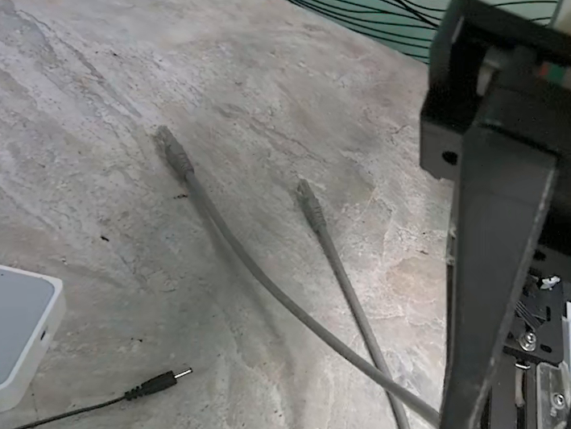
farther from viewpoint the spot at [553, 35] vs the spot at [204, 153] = The spot at [204, 153]
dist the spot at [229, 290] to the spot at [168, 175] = 105 millimeters
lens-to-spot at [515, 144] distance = 111 millimeters
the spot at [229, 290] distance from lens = 395 millimeters
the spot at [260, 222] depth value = 439 millimeters
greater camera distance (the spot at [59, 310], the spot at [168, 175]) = The spot at [168, 175]
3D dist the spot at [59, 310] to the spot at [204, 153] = 164 millimeters
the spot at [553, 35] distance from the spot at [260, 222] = 335 millimeters
